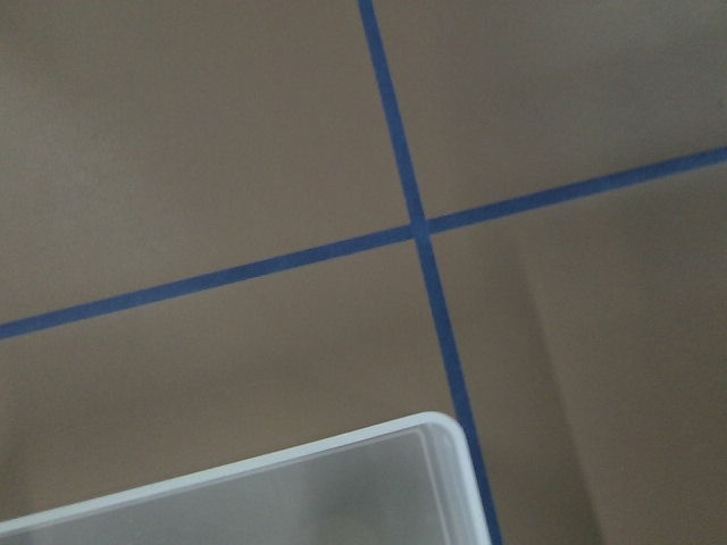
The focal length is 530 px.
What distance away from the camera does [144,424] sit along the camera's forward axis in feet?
1.087

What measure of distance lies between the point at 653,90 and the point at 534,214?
11.5 cm

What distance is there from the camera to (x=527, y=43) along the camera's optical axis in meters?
0.354

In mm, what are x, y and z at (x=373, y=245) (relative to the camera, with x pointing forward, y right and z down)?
(339, 6, -19)

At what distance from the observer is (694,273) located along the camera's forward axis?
12.68 inches

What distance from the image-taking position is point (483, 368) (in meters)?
0.322

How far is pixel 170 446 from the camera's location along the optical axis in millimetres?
328

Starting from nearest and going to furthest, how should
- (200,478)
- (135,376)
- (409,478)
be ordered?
(200,478) < (409,478) < (135,376)

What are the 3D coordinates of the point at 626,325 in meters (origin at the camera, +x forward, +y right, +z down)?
(0.320, 0.159, 0.030)

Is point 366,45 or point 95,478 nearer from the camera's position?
point 95,478

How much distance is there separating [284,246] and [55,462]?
198 millimetres

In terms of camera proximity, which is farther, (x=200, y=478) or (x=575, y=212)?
(x=575, y=212)

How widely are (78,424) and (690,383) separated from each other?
37.6cm

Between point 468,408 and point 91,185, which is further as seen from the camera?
point 91,185

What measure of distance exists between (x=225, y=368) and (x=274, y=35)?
0.230 m

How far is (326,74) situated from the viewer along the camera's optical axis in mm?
361

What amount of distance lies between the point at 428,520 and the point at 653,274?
7.94 inches

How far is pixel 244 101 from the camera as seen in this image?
0.362 meters

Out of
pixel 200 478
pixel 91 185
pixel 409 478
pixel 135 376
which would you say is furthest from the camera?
pixel 91 185

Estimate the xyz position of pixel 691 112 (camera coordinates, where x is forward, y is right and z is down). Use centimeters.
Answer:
(33.8, 21.0, -10.5)

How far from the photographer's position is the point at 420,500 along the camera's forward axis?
12.27 inches

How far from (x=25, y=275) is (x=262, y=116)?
0.629ft

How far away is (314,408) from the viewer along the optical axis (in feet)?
1.068
